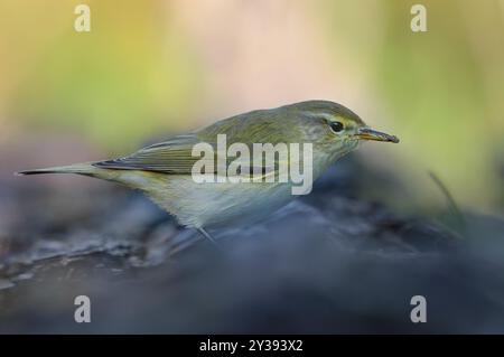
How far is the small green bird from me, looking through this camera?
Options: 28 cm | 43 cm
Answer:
28 cm
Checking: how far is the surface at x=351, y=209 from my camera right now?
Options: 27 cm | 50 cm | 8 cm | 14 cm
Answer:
27 cm
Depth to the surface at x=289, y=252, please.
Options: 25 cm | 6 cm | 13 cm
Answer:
25 cm
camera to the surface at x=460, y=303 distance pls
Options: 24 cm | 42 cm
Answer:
24 cm
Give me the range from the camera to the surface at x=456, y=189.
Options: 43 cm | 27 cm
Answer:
27 cm
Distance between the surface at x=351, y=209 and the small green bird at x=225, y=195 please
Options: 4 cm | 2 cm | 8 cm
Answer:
4 cm
